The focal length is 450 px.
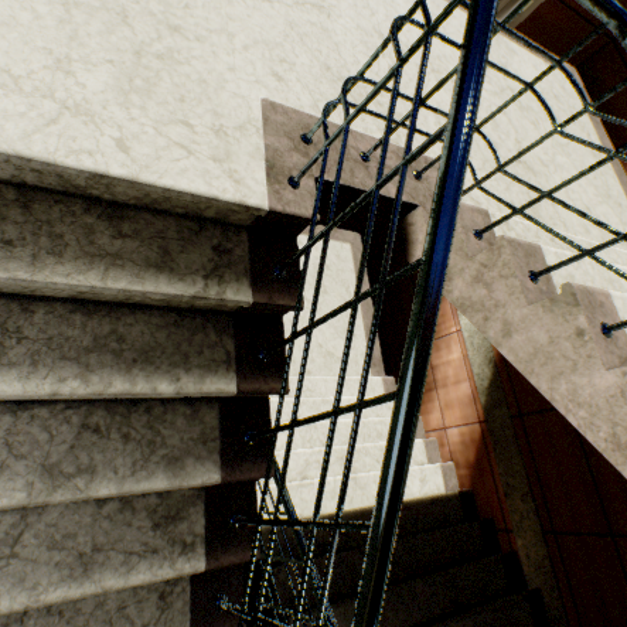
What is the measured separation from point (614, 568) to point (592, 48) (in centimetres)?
447

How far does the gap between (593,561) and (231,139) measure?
4419mm

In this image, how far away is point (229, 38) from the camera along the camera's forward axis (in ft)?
5.91

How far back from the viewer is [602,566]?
3.94m

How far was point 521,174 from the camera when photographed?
2777mm

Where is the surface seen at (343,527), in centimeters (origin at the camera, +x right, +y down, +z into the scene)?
(8, 57, 130)

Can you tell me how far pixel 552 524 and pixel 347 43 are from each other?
4.33 meters

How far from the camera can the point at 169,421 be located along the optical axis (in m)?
1.72

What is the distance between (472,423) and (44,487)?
446cm

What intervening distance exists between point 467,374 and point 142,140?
452 cm

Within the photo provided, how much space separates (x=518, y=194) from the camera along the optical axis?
2662 mm

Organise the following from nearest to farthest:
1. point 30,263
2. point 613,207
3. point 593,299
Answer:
point 30,263 → point 593,299 → point 613,207

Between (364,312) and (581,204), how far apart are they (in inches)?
144

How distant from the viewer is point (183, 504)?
1.82 meters

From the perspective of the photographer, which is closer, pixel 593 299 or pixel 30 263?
pixel 30 263

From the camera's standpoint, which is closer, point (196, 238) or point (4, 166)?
point (4, 166)

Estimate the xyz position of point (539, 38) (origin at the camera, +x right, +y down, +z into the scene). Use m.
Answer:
(2.03, -2.47, 3.83)

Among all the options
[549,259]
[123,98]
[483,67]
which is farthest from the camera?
[549,259]

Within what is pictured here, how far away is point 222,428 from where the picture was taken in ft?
5.96

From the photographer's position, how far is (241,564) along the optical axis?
80.4 inches

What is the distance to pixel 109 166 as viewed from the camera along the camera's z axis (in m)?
1.33

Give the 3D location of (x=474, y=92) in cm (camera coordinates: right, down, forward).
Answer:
(37, -51, 99)

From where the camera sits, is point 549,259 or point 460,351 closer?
point 549,259
